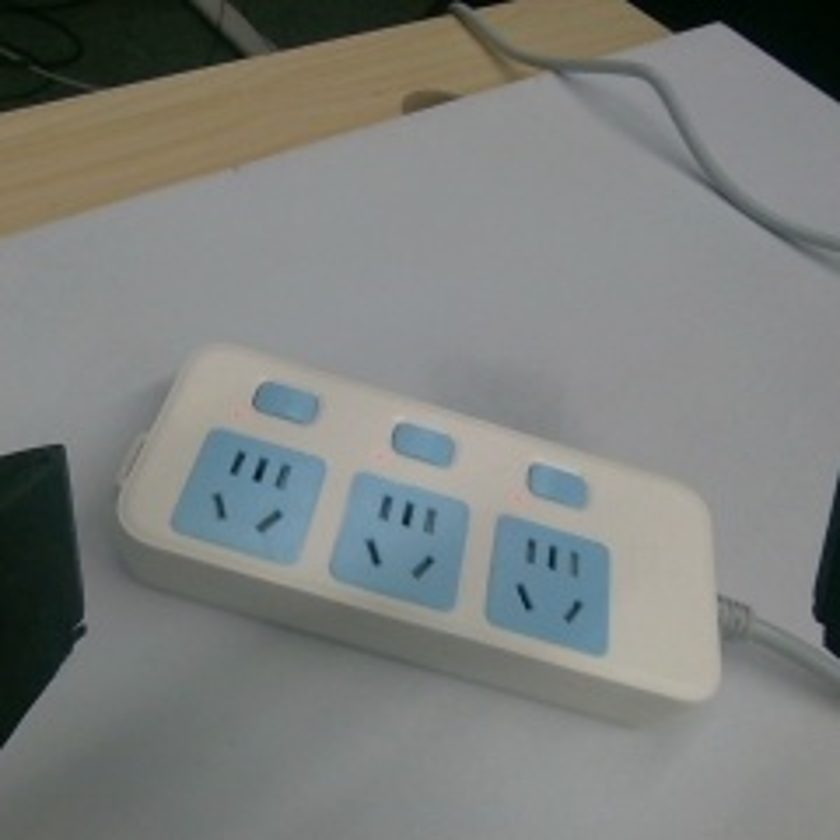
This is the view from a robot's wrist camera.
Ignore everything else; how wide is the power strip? 0.073 metres.
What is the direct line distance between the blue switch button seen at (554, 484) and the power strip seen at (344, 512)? 0.065 metres.
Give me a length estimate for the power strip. 0.168 metres.
